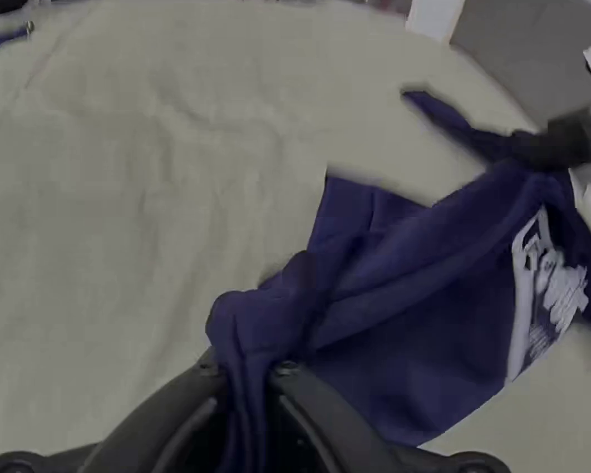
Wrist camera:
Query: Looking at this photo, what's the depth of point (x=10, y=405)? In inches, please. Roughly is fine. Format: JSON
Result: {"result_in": 5}
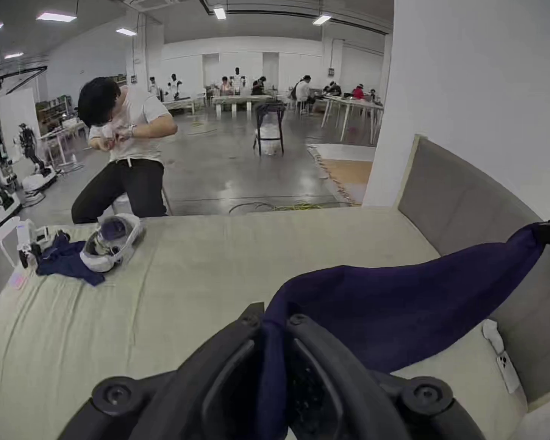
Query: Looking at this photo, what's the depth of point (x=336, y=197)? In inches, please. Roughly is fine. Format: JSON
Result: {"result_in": 80}
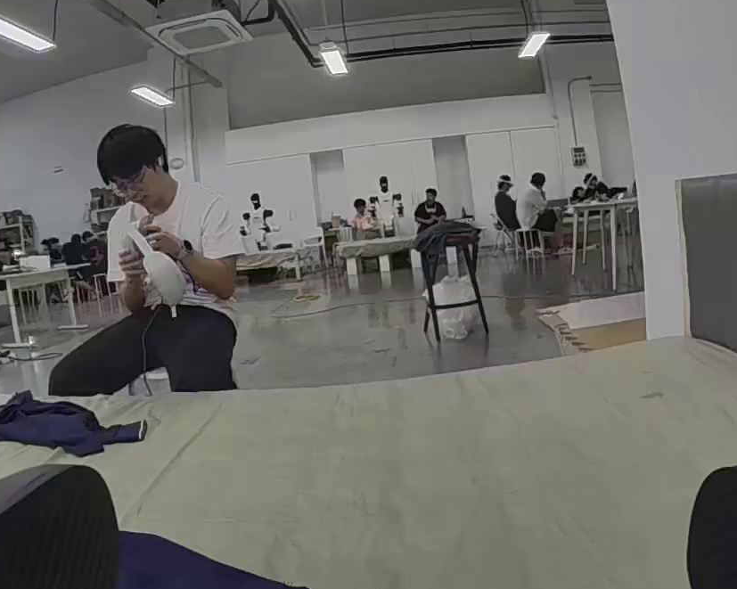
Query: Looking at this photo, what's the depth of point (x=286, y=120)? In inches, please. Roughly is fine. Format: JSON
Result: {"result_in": 303}
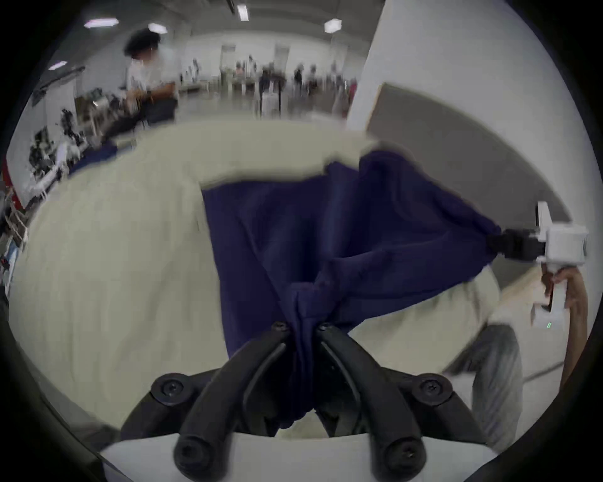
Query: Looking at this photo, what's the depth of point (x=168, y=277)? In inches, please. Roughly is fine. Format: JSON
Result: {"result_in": 8}
